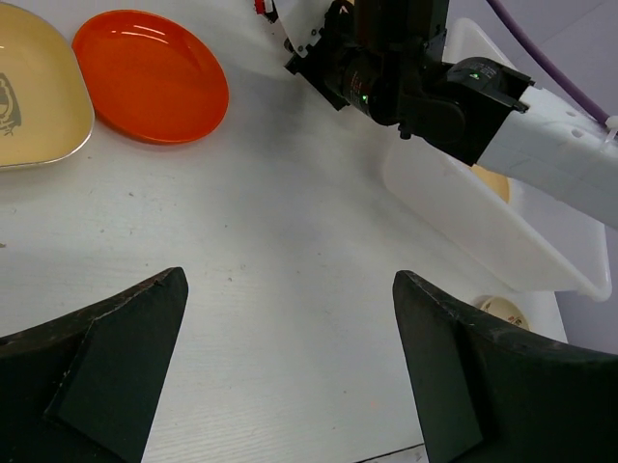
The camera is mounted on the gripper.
how far is the spot at (141, 304) from the spot at (260, 268) in real life
Answer: I get 11.2 inches.
Guess how far the spot at (409, 329) is from the lens.
Answer: I'd say 5.0 inches.
Not the pixel distance, the real one: how far is the spot at (409, 329) from the spot at (264, 435)?
Answer: About 11.0 inches apart.
How far is the spot at (141, 304) from me, looking through this camera?
Answer: Looks like 4.4 inches.
How far does the camera sit from the spot at (264, 435)?
Answer: Looks like 13.7 inches.
Does the camera see the spot at (315, 263) from a shorter distance than the spot at (518, 345)? Answer yes or no.
Answer: No
Identify whichever of the spot at (260, 268) and the spot at (551, 32) lies farther from the camera.
Answer: The spot at (551, 32) is the more distant one.
